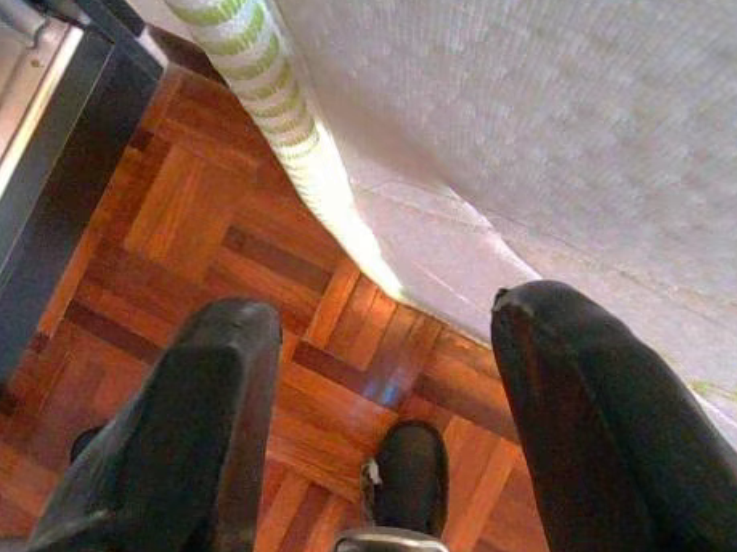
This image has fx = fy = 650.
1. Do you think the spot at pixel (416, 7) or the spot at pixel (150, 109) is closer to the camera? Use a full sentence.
Of the spot at pixel (416, 7) and the spot at pixel (150, 109), the one in front from the camera's view is the spot at pixel (416, 7).
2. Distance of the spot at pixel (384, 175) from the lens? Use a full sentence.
Looking through the camera, the spot at pixel (384, 175) is about 0.185 m away.
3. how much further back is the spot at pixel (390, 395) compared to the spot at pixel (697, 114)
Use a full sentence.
The depth offset of the spot at pixel (390, 395) relative to the spot at pixel (697, 114) is 0.591 m.
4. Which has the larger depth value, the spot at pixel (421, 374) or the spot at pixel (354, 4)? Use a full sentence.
Of the two, the spot at pixel (421, 374) and the spot at pixel (354, 4), the farther is the spot at pixel (421, 374).
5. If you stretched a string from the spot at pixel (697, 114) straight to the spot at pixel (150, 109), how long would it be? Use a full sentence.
The distance separating the spot at pixel (697, 114) and the spot at pixel (150, 109) is roughly 0.721 m.
